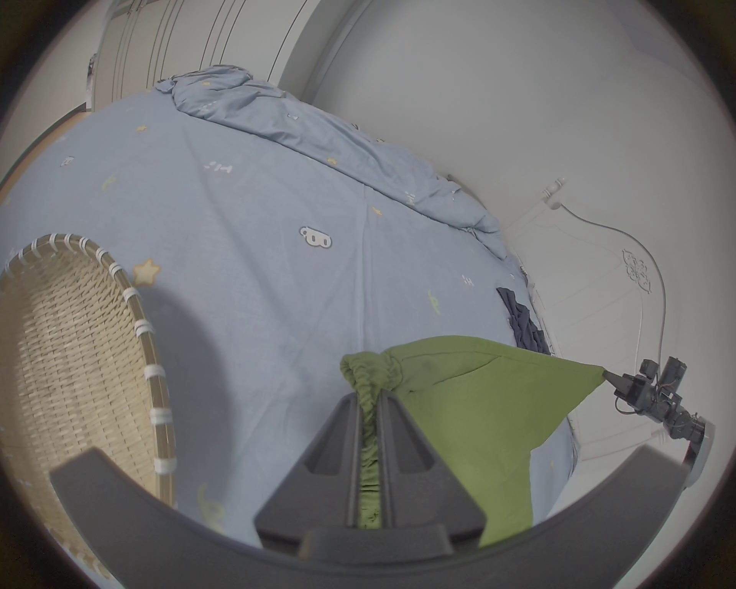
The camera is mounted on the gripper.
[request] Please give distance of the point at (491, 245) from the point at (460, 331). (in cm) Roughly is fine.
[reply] approximately 59 cm
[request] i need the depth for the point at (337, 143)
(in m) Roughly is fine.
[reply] approximately 0.44 m
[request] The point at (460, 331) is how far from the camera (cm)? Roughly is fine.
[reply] approximately 37 cm
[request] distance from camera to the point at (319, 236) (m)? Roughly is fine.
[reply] approximately 0.30 m
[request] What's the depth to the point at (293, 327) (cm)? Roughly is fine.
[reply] approximately 21 cm
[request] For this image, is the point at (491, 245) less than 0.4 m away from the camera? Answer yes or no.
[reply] no
